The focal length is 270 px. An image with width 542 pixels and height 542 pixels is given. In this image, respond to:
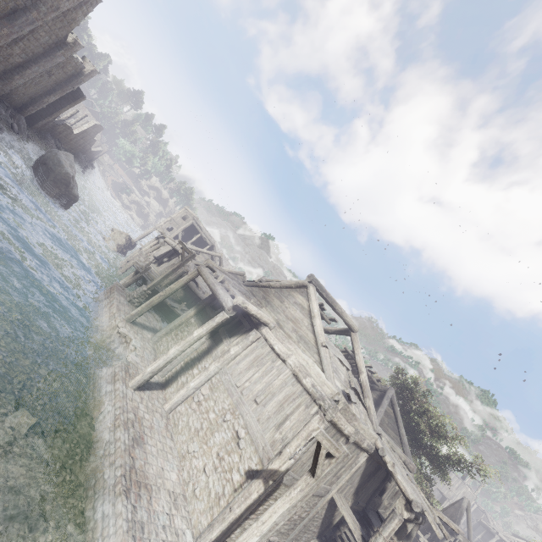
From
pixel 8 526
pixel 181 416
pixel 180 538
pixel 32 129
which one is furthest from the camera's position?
pixel 32 129

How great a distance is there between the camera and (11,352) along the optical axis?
8516mm

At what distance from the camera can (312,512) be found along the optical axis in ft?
36.8

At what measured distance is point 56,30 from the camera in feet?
72.4

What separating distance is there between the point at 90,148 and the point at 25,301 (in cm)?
5359

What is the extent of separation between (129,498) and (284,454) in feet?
14.0

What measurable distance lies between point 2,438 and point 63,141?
48.5 metres

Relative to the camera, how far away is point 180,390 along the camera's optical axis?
1169cm

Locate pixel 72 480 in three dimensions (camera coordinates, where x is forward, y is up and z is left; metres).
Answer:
(7.01, -5.42, 5.14)

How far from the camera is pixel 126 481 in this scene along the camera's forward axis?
7.12 meters

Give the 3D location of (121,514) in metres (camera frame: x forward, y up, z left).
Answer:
(6.39, -5.74, 3.52)

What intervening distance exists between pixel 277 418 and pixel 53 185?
26.7 meters

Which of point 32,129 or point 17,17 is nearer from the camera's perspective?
point 17,17

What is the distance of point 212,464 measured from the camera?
9266mm

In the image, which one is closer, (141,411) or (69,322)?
(141,411)

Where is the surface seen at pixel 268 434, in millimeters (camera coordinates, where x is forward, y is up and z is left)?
(9141, -5499, 71)

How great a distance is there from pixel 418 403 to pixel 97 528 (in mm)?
23855

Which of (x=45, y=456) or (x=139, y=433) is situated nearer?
(x=45, y=456)

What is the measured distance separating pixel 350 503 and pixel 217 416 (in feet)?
27.0

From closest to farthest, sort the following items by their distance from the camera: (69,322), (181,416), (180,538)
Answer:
(180,538) < (181,416) < (69,322)

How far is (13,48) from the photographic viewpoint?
68.9 feet

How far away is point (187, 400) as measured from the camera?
11578 mm

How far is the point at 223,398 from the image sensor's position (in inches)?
429
